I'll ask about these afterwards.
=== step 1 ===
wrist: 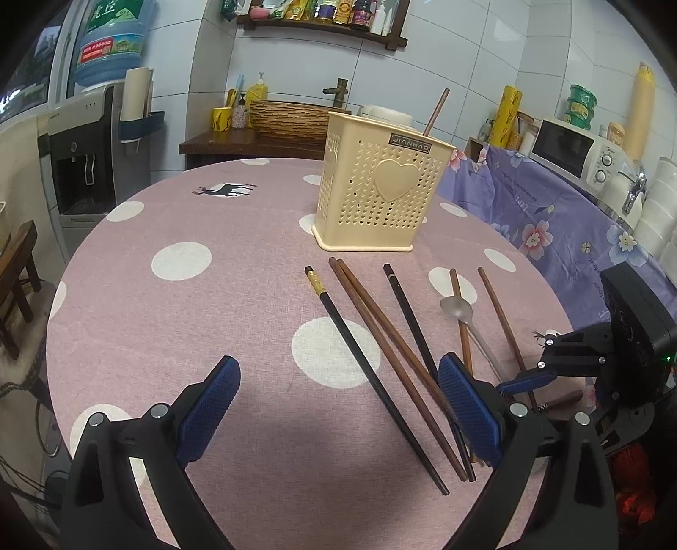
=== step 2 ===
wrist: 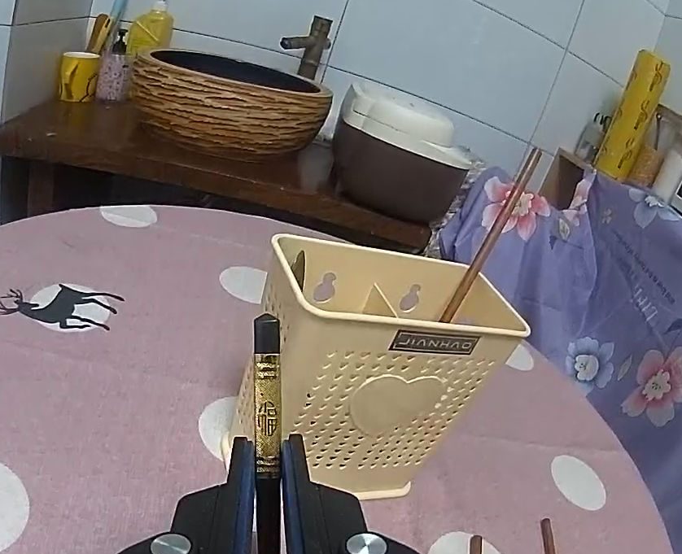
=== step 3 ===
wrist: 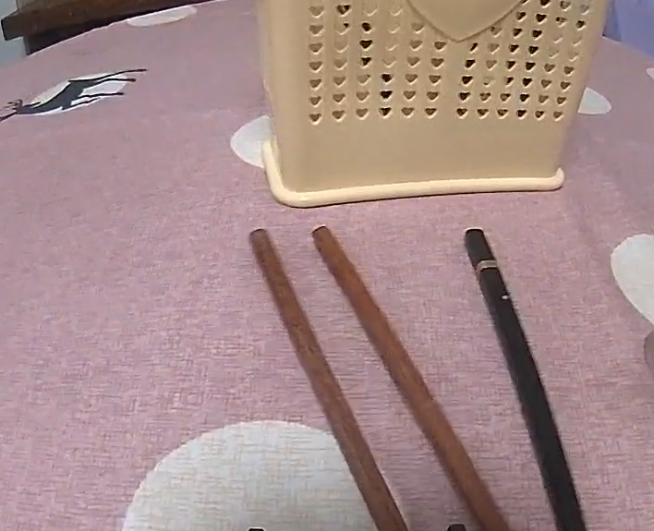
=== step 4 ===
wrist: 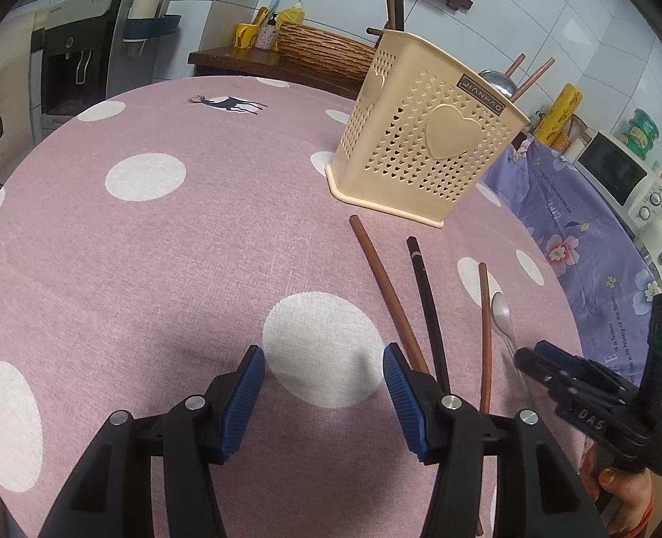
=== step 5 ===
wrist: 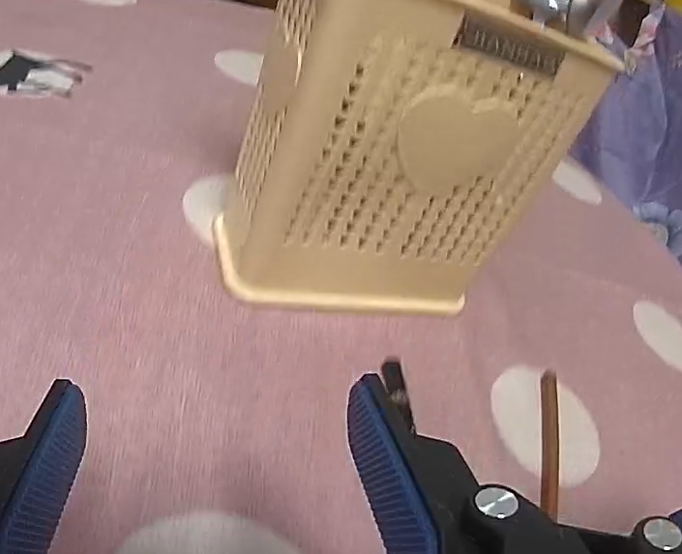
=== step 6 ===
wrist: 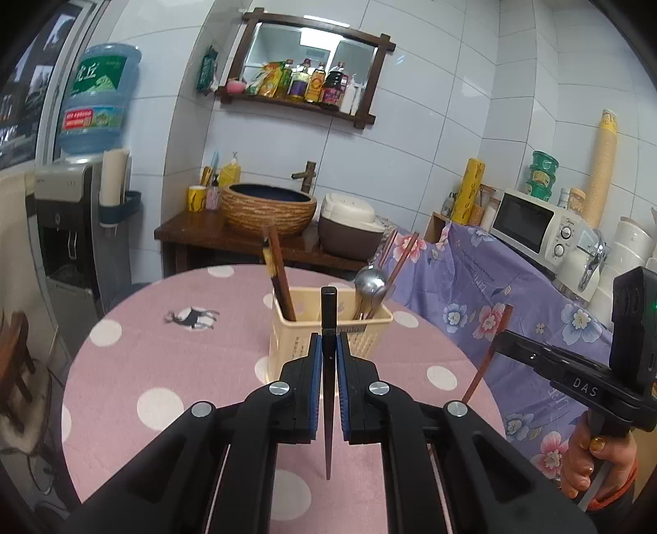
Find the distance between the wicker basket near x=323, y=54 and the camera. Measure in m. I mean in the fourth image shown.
Estimated at 0.590 m.

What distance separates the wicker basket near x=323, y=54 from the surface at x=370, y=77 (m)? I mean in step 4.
Looks like 0.597 m.

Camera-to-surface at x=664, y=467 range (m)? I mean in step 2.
0.691 m from the camera.

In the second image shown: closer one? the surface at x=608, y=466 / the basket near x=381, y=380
the basket near x=381, y=380

